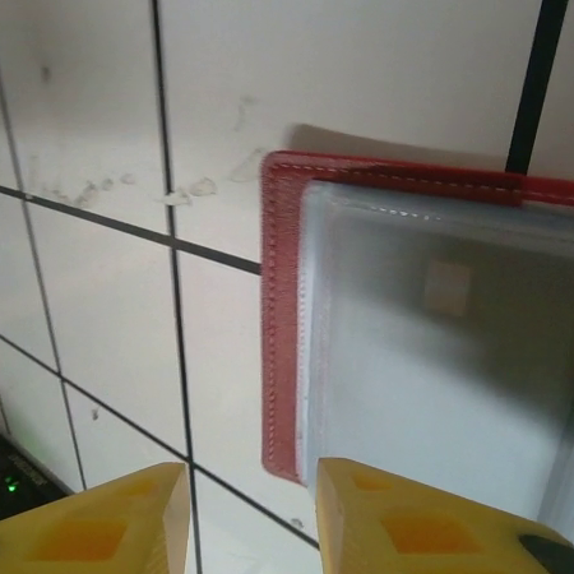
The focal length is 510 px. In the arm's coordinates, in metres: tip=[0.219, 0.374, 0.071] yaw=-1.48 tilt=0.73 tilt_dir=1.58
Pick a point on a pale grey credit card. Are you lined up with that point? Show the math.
Pale grey credit card: pixel (445, 374)
Where the gripper would land, going straight down: (371, 386)
Offset right in the image ≈ 0.017 m
Offset up in the image ≈ 0.010 m
Image right, in the arm's axes = (cos(yaw), sin(yaw)) = (cos(-1.48), sin(-1.48)) = (0.091, -0.996)
Image up, in the arm's axes = (-sin(yaw), cos(yaw)) = (0.996, 0.091)
Move = offset right × image right + offset up × image up = 0.017 × (0.091, -0.996) + 0.010 × (0.996, 0.091) = (0.012, -0.016) m
Target = tip + move = (0.219, 0.374) + (0.012, -0.016) = (0.231, 0.358) m
Length of the move = √(0.012² + (-0.016)²) = 0.02000 m
Lined up (within 0.02 m)? 0.02000 ≥ 0.02, so no
